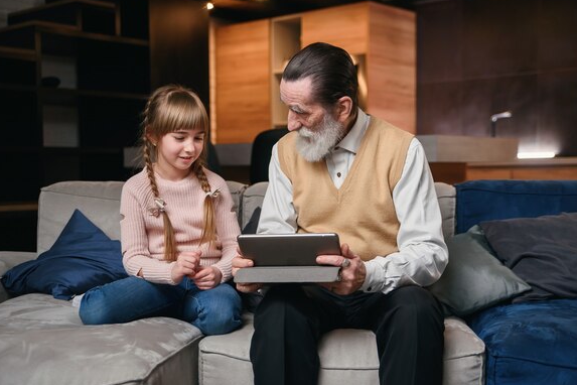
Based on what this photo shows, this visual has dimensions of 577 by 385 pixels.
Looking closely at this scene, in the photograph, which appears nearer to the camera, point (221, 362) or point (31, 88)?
point (221, 362)

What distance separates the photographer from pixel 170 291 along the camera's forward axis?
2151 mm

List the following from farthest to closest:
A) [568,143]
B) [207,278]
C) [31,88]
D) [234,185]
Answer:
1. [568,143]
2. [31,88]
3. [234,185]
4. [207,278]

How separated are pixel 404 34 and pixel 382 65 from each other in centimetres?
50

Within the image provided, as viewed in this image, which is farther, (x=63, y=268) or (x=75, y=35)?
(x=75, y=35)

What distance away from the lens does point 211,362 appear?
1.90m

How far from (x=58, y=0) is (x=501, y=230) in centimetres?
431

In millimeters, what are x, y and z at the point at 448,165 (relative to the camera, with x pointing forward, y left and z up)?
(4758, -1059, 176)

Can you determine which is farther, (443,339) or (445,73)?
(445,73)

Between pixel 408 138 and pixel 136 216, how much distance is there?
0.85 metres

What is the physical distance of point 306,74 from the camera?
201cm

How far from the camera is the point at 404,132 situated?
2.03 meters

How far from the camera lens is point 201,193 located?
2.31m

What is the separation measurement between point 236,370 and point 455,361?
56cm

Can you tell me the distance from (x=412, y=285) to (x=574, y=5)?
15.9 ft

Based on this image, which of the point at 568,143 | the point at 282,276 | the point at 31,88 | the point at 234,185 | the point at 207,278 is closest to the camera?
the point at 282,276

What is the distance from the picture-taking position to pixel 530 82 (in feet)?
20.1

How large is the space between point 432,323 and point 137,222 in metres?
0.97

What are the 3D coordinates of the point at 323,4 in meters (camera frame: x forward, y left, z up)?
(6.72, -0.33, 1.75)

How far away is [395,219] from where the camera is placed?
2003mm

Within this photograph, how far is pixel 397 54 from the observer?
252 inches

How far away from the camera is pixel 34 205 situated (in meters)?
4.57

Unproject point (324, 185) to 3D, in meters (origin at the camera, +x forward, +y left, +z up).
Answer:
(2.04, -0.10, 0.02)
